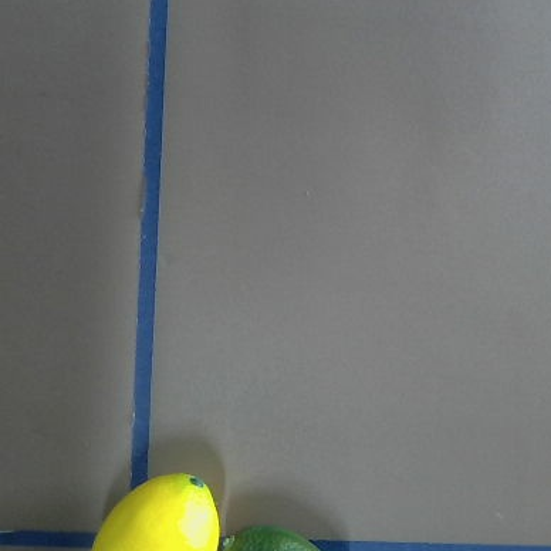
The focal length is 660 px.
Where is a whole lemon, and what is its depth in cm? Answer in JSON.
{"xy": [164, 521], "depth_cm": 34.0}
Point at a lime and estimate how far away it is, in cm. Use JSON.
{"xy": [259, 543], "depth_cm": 36.0}
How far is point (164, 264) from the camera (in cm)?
37.8
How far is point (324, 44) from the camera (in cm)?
37.3
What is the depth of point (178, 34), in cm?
36.9
